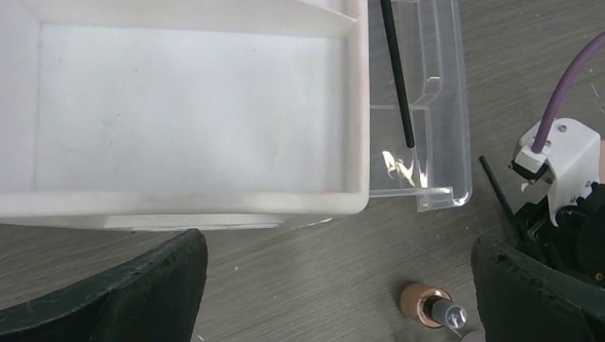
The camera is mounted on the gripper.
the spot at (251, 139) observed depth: 23.5 centimeters.
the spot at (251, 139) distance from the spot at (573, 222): 26.5 centimeters.
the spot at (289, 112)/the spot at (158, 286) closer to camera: The spot at (158, 286).
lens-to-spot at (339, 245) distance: 43.7 centimeters.
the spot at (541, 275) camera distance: 9.6 centimeters.
